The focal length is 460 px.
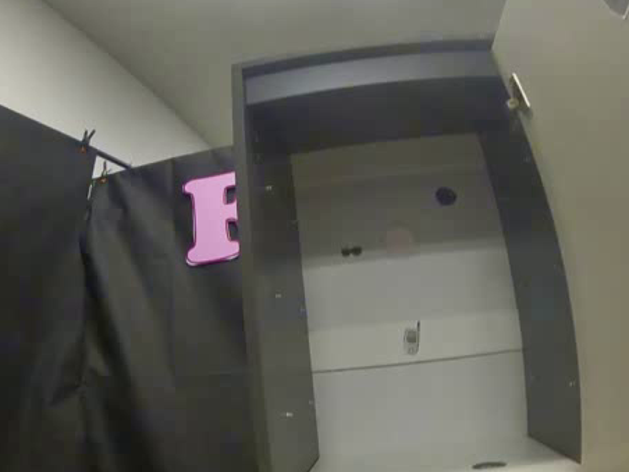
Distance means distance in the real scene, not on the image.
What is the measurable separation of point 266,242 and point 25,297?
0.798m

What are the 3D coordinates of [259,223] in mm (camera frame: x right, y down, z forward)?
(-62, -17, 518)

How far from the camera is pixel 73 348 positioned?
3.300 feet

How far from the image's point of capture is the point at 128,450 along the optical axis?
89.5cm

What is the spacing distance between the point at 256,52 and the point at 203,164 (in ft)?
4.584

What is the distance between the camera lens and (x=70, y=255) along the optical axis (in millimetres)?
1163

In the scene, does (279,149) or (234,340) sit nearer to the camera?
(279,149)

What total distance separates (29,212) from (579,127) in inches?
48.44

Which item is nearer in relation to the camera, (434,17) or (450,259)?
(450,259)

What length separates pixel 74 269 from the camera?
1150 millimetres

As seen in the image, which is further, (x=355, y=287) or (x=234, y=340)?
(x=234, y=340)

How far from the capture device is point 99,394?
95.9 centimetres

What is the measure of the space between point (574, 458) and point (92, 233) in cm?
128.6

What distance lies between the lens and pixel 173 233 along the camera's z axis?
3.985 ft

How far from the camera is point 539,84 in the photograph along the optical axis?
430mm

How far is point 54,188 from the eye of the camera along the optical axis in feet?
3.964

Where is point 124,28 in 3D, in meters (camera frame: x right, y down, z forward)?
(-0.919, -1.271, 1.960)
